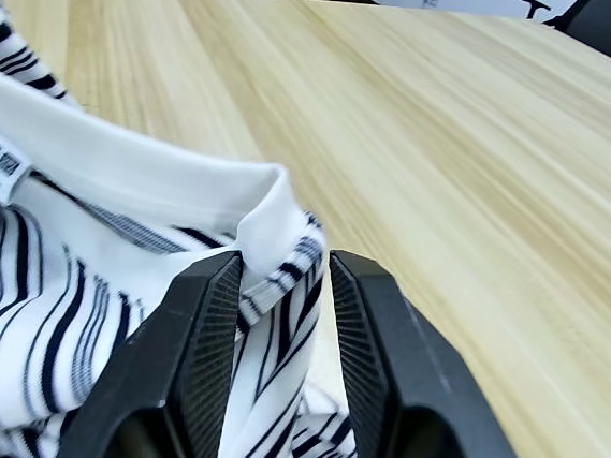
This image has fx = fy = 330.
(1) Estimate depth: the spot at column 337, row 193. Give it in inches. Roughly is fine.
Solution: 10 in
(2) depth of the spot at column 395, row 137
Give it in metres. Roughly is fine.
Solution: 0.32 m
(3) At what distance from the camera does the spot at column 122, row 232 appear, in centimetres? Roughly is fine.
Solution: 12 cm
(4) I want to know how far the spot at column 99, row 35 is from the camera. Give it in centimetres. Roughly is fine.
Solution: 36 cm
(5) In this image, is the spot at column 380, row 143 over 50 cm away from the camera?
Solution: no
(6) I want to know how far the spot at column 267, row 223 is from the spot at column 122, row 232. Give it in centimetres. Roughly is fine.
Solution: 6 cm
